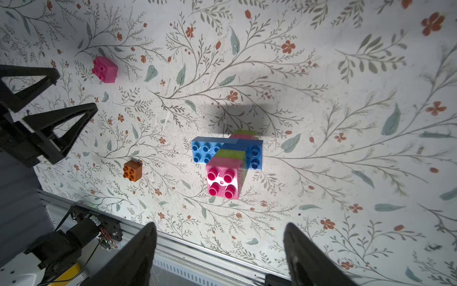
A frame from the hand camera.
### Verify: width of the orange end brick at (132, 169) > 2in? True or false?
false

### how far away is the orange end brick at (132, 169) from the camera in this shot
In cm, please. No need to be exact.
34cm

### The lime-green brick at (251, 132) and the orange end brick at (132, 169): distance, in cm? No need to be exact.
26cm

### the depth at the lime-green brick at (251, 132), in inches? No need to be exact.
10in

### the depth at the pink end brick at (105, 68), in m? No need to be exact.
0.28m

